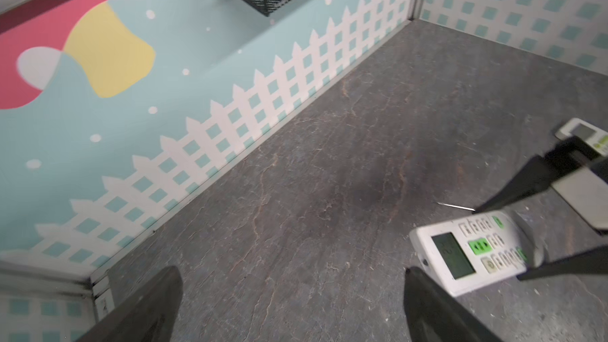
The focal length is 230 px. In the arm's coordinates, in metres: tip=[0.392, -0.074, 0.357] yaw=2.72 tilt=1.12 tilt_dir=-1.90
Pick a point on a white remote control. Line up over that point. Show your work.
White remote control: at (477, 249)
Where the gripper would land: (330, 320)
Gap right in the picture ~ 0.148 m
Gap up in the picture ~ 0.040 m
Picture right, in the arm's axes = (cos(yaw), sin(yaw)) = (cos(2.72), sin(2.72)) = (-0.912, 0.409)
Picture up, in the arm's axes = (-sin(yaw), cos(yaw)) = (-0.409, -0.912)
Move = gap right * picture right + gap up * picture up = 0.148 * (-0.912, 0.409) + 0.040 * (-0.409, -0.912) = (-0.151, 0.024) m
Target = tip + move = (0.392, -0.074) + (-0.151, 0.024) = (0.241, -0.050) m
Length of the move = sqrt((-0.151)**2 + 0.024**2) = 0.153 m
Lined up before moving (within 0.02 m)? 0.153 >= 0.02, so no
